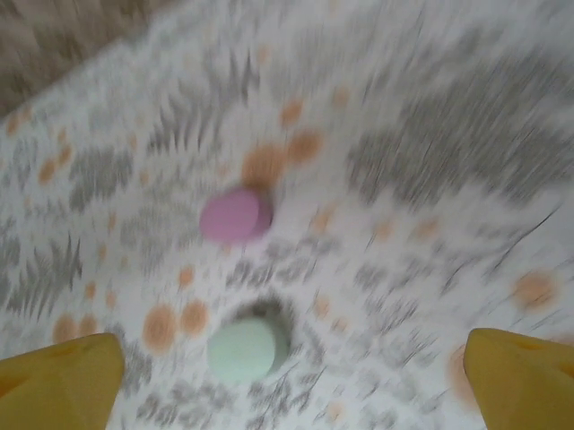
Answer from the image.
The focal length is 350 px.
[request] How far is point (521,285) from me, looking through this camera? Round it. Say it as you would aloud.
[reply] eight inches
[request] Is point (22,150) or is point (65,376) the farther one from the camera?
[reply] point (22,150)
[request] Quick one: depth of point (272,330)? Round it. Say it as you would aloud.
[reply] ten inches
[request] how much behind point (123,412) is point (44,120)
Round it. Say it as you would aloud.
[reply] nine inches
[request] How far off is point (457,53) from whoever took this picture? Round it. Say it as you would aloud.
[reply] ten inches
